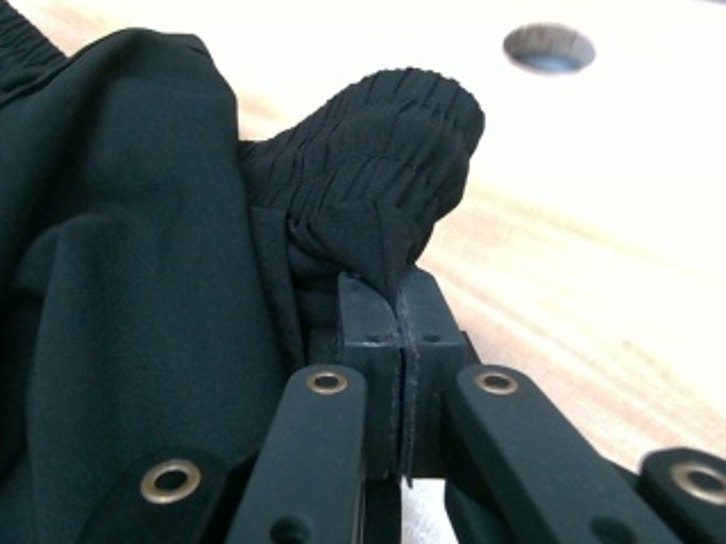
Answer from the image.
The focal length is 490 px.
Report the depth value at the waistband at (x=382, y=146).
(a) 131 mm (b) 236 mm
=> a
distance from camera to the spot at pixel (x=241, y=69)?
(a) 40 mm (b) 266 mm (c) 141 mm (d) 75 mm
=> b
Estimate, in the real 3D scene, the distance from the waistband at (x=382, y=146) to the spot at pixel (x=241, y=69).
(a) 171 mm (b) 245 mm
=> a
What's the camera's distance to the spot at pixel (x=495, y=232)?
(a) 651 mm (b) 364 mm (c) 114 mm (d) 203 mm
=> d
